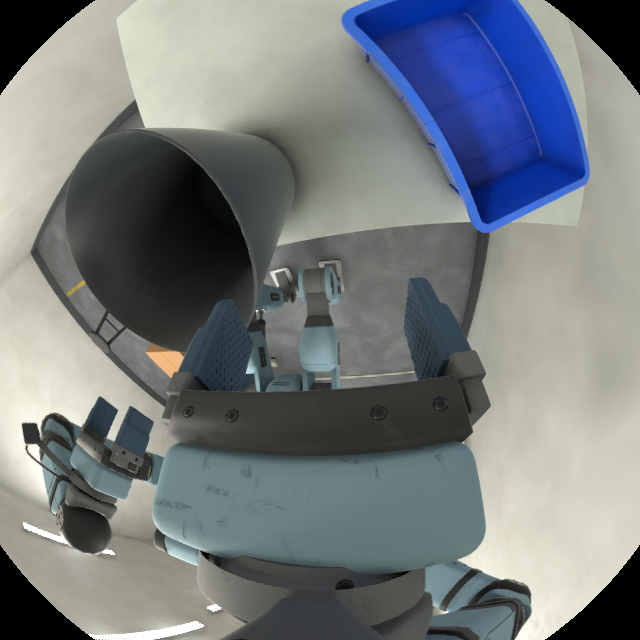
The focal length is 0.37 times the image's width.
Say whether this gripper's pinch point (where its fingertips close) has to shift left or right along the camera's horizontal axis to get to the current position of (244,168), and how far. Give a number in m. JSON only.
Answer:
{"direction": "left", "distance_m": 0.066}

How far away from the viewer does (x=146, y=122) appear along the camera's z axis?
26.4cm

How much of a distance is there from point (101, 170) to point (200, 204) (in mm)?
277

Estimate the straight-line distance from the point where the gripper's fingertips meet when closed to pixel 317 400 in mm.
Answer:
71

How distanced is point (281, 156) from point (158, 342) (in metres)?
0.332

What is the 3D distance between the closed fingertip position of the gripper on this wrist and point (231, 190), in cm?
10.5

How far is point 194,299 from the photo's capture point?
12.74 inches

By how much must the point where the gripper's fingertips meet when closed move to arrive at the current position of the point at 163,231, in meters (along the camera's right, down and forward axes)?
(-0.270, -0.149, 0.192)

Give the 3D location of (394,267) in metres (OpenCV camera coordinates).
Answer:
(0.435, -0.307, 1.308)

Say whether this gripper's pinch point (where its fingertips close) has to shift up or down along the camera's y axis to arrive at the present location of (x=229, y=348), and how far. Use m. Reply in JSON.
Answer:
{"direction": "down", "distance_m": 0.018}

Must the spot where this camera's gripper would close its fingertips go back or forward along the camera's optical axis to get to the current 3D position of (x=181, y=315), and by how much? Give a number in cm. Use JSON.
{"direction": "forward", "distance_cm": 16.9}

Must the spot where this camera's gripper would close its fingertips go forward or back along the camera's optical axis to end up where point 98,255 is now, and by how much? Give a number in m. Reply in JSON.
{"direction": "forward", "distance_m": 0.077}

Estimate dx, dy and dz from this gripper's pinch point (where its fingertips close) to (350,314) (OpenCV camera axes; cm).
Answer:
(20.8, -3.4, 147.0)

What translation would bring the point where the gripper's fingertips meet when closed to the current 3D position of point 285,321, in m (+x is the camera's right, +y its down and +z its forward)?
(-0.253, 0.014, 1.581)

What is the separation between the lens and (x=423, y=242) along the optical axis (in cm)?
117.1

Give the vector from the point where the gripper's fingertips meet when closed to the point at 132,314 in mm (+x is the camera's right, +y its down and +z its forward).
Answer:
(-264, -5, 127)

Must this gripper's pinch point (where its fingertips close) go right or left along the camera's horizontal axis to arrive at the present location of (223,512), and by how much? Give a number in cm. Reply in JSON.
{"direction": "left", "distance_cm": 2.5}

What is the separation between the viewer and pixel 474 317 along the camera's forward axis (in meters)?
1.322

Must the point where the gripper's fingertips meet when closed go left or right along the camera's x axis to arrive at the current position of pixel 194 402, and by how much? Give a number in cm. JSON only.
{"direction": "left", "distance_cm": 4.4}

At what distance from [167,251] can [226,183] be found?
280mm
